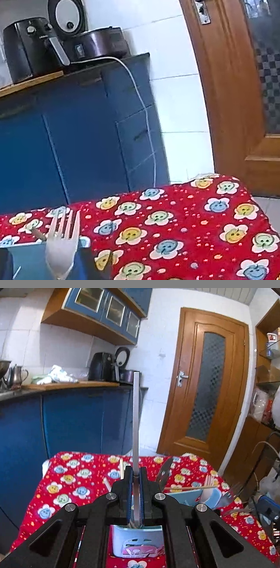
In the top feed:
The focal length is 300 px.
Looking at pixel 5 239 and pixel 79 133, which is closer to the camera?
pixel 5 239

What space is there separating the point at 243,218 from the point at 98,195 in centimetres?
92.4

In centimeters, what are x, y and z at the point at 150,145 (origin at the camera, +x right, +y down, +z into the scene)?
(5.7, 2.7, 159.6)

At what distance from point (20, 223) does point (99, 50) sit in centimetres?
111.6

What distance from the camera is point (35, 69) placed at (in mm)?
1195

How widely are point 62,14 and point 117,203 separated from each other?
1.340 meters

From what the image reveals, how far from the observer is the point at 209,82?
1.440 metres

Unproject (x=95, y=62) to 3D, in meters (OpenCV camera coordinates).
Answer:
(-0.195, -0.368, 1.400)

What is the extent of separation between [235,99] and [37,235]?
1214 mm

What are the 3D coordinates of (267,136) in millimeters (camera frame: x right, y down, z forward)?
(632, -32, 1383)

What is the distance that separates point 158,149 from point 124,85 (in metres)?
0.434

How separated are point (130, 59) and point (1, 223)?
111.6 centimetres

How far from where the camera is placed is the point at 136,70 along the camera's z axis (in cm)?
151.2

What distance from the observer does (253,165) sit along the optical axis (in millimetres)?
1448

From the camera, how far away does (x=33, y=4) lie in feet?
5.147

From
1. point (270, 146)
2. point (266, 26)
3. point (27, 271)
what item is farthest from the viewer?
point (270, 146)

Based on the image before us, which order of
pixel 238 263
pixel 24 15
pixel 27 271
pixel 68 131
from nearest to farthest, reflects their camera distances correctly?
pixel 27 271 < pixel 238 263 < pixel 68 131 < pixel 24 15

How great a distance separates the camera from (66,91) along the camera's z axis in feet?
3.579

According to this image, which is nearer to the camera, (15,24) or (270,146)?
(15,24)

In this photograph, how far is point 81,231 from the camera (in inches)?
16.23

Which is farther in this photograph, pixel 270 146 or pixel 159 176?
pixel 159 176

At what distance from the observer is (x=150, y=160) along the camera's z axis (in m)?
1.589

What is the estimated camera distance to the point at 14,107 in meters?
0.889
